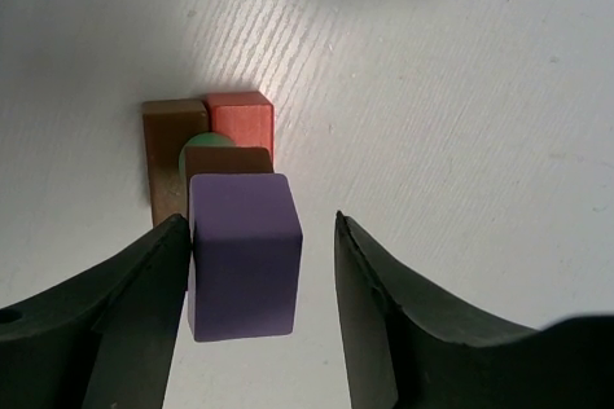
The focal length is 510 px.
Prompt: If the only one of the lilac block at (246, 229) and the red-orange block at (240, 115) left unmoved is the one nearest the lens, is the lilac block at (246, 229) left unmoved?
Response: Yes

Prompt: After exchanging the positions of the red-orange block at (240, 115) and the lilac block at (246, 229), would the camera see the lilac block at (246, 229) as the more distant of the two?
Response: Yes

